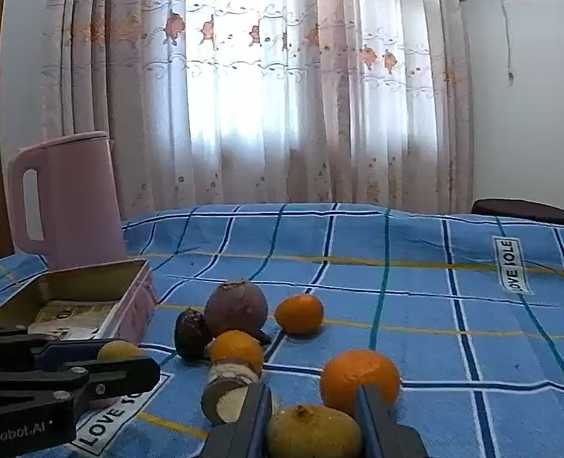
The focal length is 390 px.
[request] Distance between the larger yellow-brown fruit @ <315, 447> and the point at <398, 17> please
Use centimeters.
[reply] 225.6 cm
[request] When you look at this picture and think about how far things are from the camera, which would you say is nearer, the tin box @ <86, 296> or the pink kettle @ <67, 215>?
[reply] The tin box
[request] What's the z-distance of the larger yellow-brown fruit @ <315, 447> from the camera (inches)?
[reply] 3.3 in
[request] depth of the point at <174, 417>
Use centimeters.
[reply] 21.2 cm
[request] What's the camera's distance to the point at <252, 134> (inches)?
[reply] 57.2 in
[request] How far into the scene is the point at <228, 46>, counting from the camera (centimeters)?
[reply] 133.4 cm
